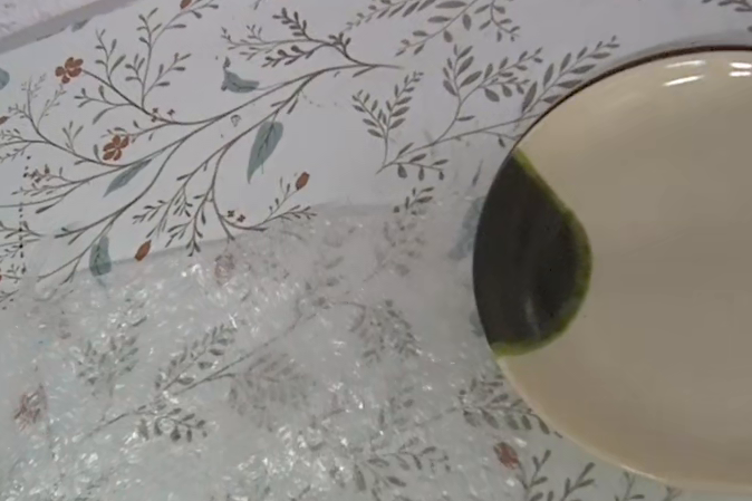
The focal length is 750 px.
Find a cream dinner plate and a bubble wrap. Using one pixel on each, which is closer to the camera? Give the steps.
Cream dinner plate: pixel (745, 243), depth: about 26.4 cm
Bubble wrap: pixel (92, 481), depth: about 31.8 cm
Compare the depths: 26.4 < 31.8
Closer to the camera: cream dinner plate
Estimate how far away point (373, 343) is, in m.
0.300
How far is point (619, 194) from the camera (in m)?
0.285
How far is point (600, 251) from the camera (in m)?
0.280
